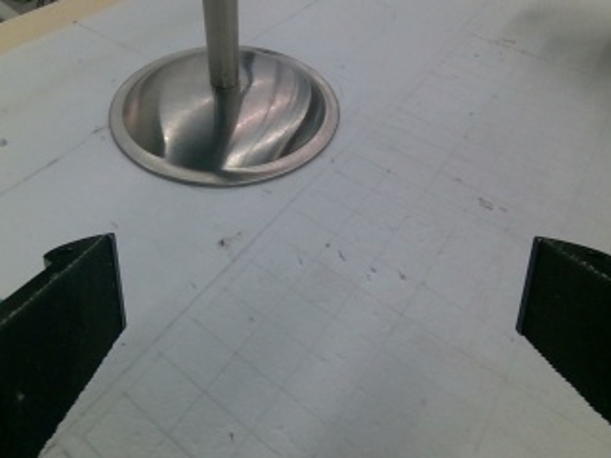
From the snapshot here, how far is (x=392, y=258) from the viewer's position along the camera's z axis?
20.3 centimetres

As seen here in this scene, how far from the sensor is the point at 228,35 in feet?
0.77

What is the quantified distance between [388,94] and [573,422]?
8.87 inches

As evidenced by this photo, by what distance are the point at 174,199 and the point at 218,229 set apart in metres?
0.03

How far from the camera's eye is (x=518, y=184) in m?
0.25

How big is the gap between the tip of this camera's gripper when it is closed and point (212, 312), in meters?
0.08

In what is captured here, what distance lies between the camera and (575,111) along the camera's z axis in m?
0.31

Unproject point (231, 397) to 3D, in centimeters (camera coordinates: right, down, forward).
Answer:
(-2.8, 6.3, 15.3)

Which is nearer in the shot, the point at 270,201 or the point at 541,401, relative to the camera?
the point at 541,401

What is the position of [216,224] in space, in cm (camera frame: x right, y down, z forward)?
(-4.5, -0.2, 20.6)

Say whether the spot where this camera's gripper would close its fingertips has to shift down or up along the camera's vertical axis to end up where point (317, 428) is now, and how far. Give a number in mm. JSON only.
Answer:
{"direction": "down", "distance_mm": 65}

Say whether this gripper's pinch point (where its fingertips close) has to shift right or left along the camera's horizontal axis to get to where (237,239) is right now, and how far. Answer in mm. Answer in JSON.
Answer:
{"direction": "left", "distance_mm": 36}

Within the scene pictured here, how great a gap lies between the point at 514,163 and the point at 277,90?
0.16 metres

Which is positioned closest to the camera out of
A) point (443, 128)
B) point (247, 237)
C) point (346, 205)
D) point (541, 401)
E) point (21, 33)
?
point (541, 401)

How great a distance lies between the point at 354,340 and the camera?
0.17 m

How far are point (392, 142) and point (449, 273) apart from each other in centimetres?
10.0

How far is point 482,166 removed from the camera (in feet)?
0.85

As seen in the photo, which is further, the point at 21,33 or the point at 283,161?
the point at 21,33

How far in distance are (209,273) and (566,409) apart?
0.15 m

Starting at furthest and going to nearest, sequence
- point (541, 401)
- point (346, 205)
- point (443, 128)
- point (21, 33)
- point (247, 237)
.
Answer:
1. point (21, 33)
2. point (443, 128)
3. point (346, 205)
4. point (247, 237)
5. point (541, 401)

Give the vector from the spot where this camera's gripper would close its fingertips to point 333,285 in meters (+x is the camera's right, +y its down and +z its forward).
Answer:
(0.010, 0.019, 0.077)

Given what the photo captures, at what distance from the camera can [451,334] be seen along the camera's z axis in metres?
0.18

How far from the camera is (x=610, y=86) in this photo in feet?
1.09

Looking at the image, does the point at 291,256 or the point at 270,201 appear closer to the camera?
the point at 291,256

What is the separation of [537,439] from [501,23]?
0.38 m

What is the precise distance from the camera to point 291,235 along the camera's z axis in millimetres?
206

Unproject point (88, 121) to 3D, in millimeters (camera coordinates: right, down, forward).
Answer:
(-136, -68, 249)
